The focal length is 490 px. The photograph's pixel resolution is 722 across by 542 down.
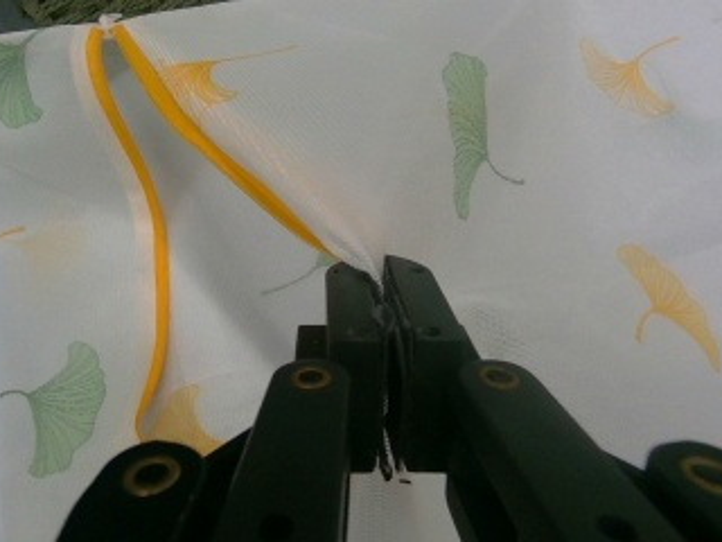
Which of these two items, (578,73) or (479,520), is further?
(578,73)

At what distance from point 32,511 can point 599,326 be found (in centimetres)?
24.9

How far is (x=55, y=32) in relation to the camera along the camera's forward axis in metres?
0.20

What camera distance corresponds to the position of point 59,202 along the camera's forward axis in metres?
0.25

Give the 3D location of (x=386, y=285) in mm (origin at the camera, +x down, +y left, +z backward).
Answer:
(3, -6, -113)

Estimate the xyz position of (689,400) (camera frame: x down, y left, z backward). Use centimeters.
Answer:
(5.1, -12.9, -20.0)

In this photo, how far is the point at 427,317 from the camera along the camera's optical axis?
88 millimetres

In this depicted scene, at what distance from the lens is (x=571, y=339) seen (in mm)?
211

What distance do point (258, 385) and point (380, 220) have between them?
0.304 ft

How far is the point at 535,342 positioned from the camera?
0.21 m

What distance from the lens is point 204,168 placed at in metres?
0.25

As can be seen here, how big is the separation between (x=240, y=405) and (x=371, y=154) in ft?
0.43

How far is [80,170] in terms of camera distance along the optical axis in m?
0.24

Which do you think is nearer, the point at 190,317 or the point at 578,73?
the point at 190,317

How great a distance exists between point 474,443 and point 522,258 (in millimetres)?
170

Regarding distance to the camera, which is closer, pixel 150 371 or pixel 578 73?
pixel 150 371

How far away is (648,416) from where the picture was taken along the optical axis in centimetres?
19.8

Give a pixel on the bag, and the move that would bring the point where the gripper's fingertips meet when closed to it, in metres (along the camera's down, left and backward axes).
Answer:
(533, 145), offset (-0.068, -0.082, -0.134)
